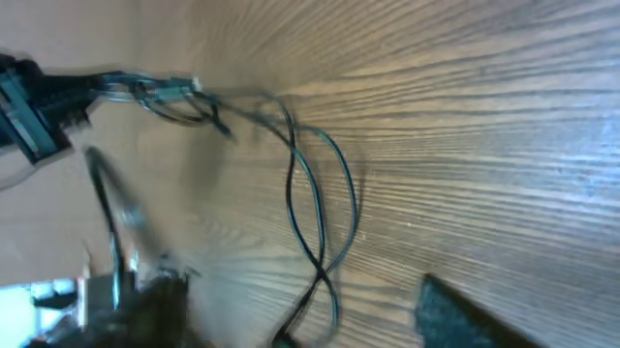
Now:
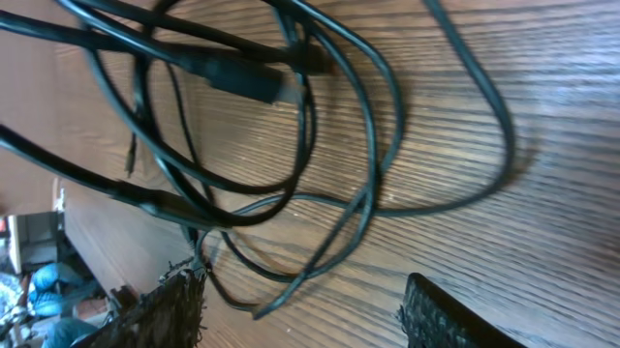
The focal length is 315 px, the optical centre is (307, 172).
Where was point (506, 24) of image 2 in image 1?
[406, 136]
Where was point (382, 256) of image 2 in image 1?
[362, 277]
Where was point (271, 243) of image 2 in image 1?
[296, 276]
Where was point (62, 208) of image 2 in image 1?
[134, 266]
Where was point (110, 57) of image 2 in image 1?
[180, 147]
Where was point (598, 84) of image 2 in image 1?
[448, 168]
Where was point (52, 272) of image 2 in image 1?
hidden
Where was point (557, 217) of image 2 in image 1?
[444, 241]
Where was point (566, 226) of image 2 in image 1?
[448, 247]
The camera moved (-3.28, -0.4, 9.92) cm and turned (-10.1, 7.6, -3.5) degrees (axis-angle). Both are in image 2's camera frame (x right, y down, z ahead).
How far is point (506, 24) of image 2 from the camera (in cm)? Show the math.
Match in image 1: (406, 136)
Lens distortion: small
Corrected for the turn = (406, 136) rotated by (10.1, -7.6, 3.5) degrees = (368, 85)
Disparity in x = 368 - 506 = -138 px
Pixels from centre = 368 - 307 = 61 px
Depth = (focal length · move right - pixels from centre · move ahead) / disparity = (315 · (-3.28) - 61 · 9.92) / (-138) = (-1033.2 - 605.12) / (-138) = -1638.32 / (-138) = 11.9 cm
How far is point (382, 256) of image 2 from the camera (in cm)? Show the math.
Match in image 1: (362, 277)
Lens distortion: small
Corrected for the turn = (362, 277) rotated by (10.1, -7.6, 3.5) degrees = (314, 219)
Disparity in x = 314 - 382 = -68 px
Pixels from centre = 314 - 307 = 7 px
Depth = (focal length · move right - pixels from centre · move ahead) / disparity = (315 · (-3.28) - 7 · 9.92) / (-68) = (-1033.2 - 69.44) / (-68) = -1102.64 / (-68) = 16.2 cm
